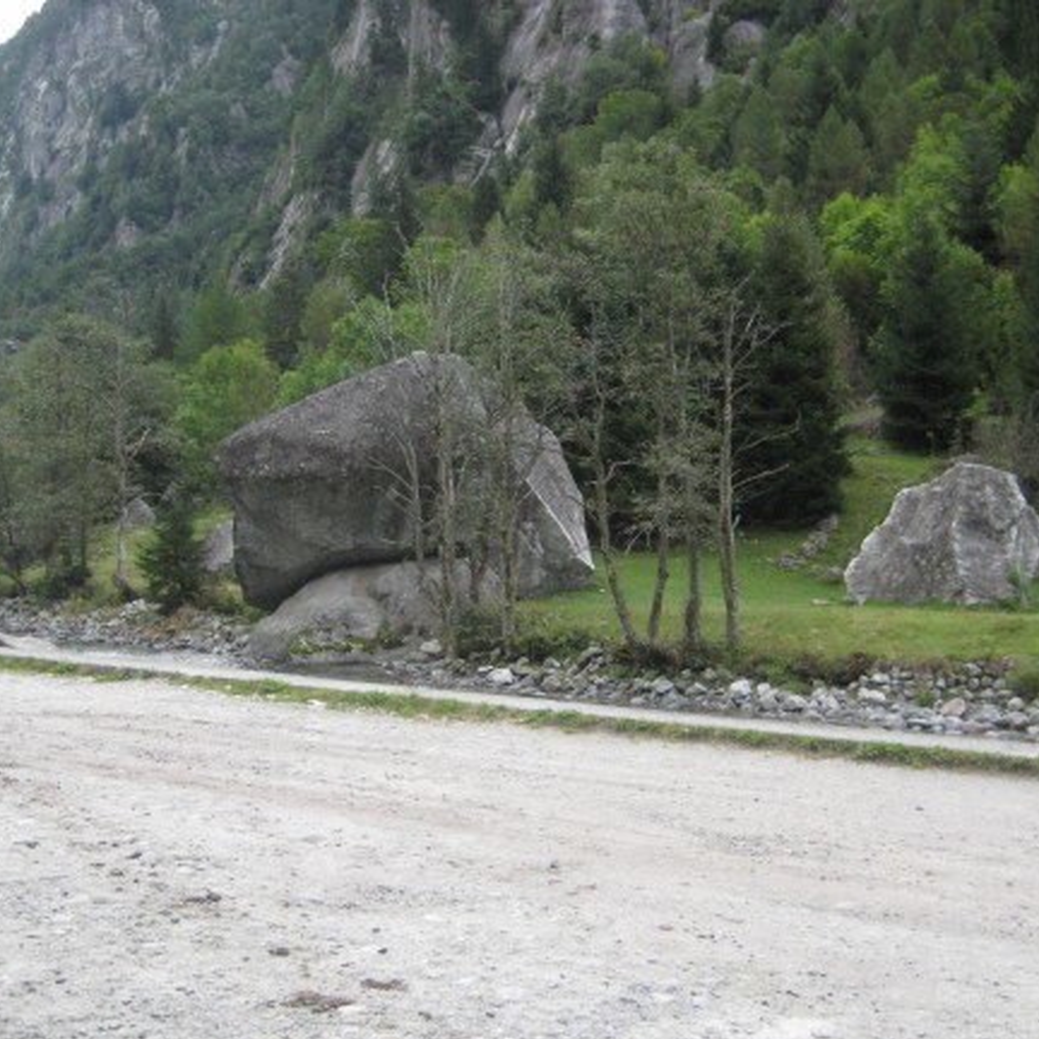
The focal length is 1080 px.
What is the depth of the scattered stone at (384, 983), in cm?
574.6
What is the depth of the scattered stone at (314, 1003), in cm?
549.0
